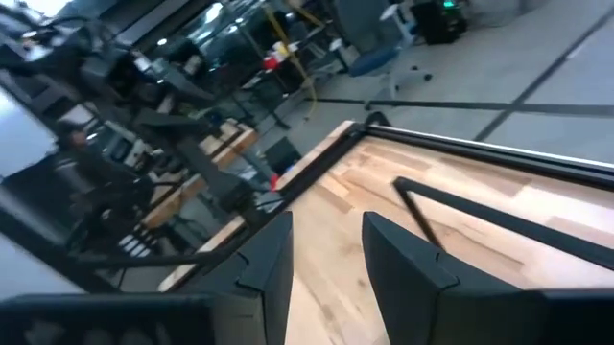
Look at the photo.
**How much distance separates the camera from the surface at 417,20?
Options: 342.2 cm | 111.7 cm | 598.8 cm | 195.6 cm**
342.2 cm

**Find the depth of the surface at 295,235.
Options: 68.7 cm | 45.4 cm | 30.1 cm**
68.7 cm

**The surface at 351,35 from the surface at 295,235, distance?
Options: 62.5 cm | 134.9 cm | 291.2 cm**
291.2 cm

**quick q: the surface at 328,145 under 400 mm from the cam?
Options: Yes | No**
No

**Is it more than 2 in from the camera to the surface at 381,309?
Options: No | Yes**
Yes

